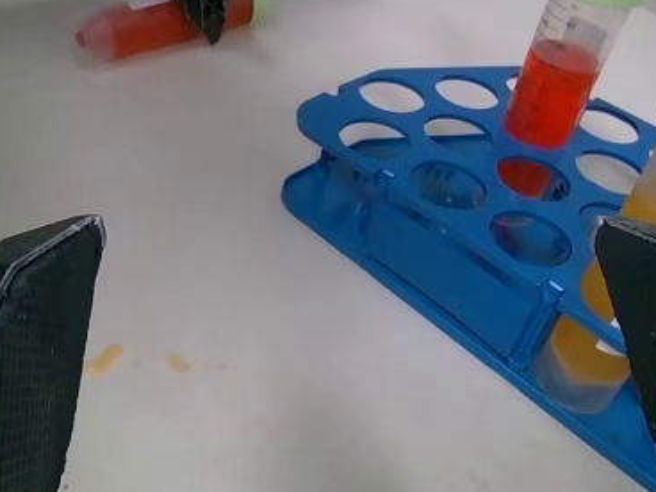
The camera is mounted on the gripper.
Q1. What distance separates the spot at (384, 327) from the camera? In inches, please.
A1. ~10.5 in

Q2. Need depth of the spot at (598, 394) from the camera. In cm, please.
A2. ~23.0 cm

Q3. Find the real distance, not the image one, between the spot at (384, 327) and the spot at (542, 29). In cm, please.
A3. ~12.5 cm

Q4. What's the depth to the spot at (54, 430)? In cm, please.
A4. ~7.9 cm

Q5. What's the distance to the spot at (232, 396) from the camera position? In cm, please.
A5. ~23.0 cm

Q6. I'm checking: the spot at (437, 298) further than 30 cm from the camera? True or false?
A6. false

